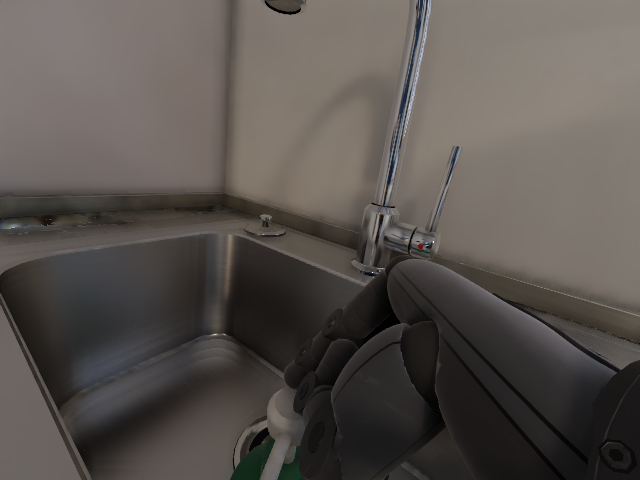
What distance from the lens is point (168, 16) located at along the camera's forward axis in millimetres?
456

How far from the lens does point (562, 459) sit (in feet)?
0.14

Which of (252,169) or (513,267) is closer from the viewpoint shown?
(513,267)

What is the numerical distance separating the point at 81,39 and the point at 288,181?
1.117 feet

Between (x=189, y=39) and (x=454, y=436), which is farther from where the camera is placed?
(x=189, y=39)

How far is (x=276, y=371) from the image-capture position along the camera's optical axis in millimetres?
402

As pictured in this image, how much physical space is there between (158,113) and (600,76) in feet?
1.92

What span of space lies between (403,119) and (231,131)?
1.336ft

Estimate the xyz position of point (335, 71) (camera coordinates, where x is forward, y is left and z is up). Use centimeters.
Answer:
(42.7, -2.3, 25.5)

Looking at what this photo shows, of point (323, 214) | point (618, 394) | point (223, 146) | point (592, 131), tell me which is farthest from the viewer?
point (223, 146)

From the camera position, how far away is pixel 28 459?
110 mm

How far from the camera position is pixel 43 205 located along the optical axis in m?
0.39

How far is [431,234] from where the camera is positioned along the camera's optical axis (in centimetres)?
30.1

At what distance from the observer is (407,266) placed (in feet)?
0.39

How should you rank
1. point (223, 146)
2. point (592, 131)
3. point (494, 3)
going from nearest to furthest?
point (592, 131) → point (494, 3) → point (223, 146)

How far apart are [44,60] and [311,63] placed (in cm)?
35.4

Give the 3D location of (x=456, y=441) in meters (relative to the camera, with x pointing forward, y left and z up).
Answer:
(0.061, -0.030, -0.044)

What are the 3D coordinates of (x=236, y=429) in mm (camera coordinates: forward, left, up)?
(313, 93, -210)

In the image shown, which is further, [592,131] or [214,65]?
[214,65]

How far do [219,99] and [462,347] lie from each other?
627mm

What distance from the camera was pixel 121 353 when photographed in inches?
14.06

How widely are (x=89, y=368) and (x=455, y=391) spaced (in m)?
0.42

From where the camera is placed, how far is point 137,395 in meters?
0.34
